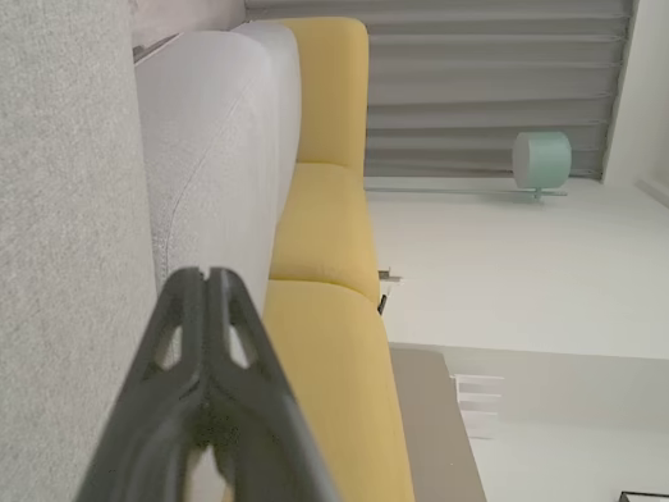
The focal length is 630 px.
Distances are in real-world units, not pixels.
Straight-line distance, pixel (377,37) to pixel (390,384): 2.58 meters.
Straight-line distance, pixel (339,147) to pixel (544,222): 1.10 meters.
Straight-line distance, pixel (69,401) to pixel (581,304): 2.48 meters.
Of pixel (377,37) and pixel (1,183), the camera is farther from pixel (377,37).
